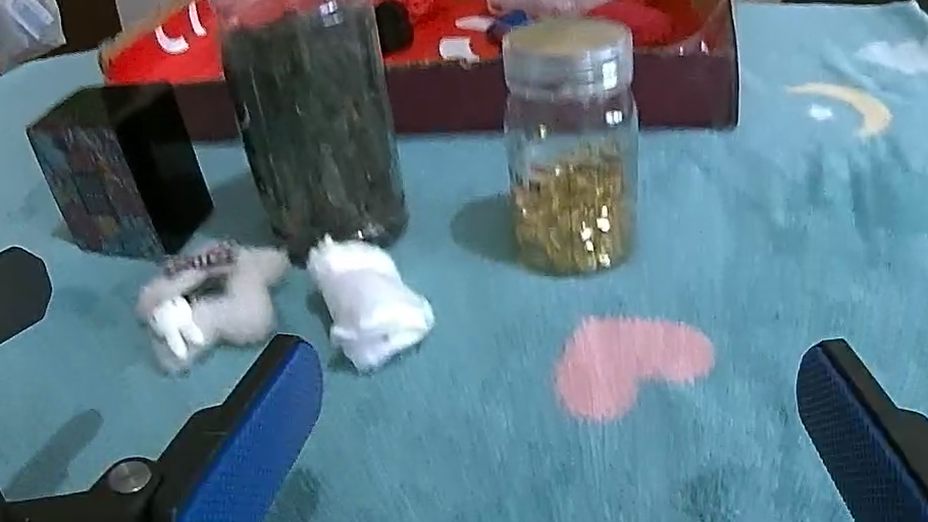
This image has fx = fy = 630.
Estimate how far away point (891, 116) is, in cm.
30.2
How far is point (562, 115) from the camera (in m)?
0.187
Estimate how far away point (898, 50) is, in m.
0.390
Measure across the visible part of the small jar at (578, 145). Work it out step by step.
Real size ≈ 4.2 cm
Endpoints: (507, 147), (637, 144)
Size in pixels = sqrt((637 - 507)^2 + (147 - 144)^2) = 130 px
